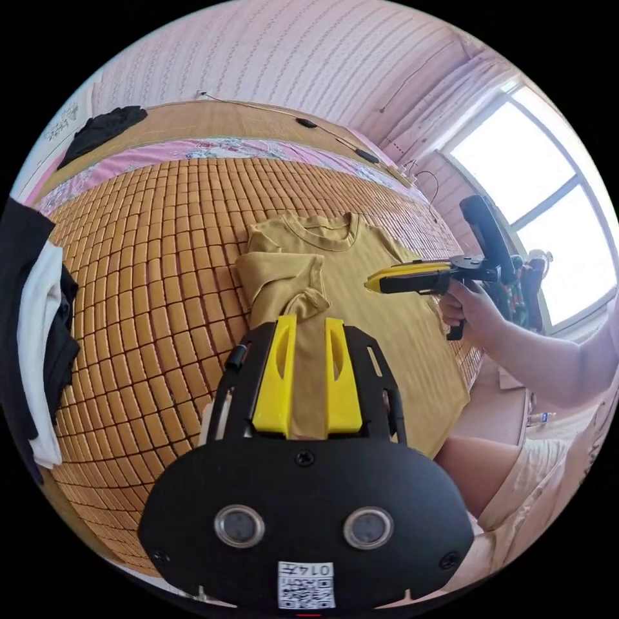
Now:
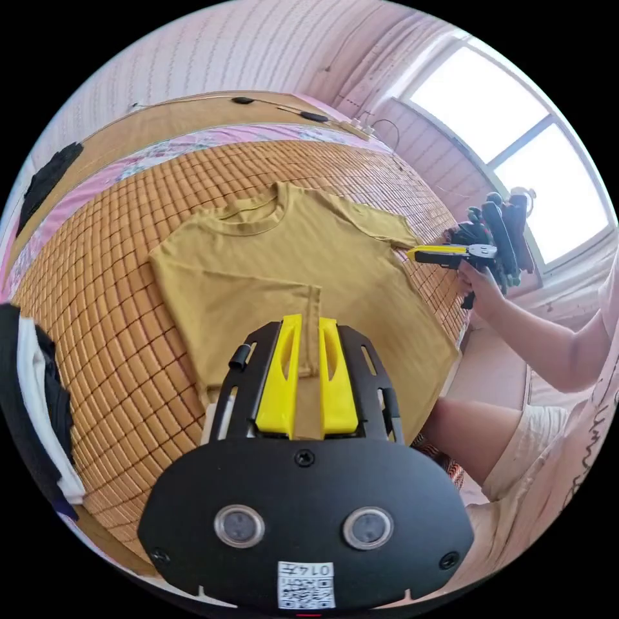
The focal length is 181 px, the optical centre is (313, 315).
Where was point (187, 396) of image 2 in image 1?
hidden
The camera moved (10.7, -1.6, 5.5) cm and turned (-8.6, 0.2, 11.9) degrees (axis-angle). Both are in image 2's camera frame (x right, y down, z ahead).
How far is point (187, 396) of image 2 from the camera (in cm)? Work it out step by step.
Match in image 1: hidden, so can't triangulate
Depth ≈ 19.6 cm
